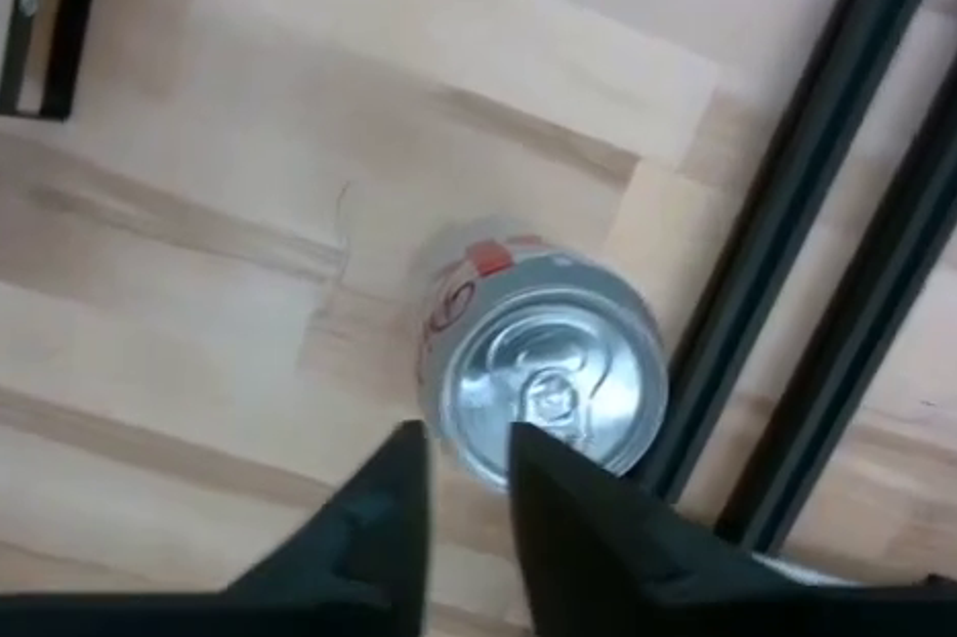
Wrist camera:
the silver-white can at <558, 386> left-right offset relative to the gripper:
0.9 inches to the right
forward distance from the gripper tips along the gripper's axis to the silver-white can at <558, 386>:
2.0 inches
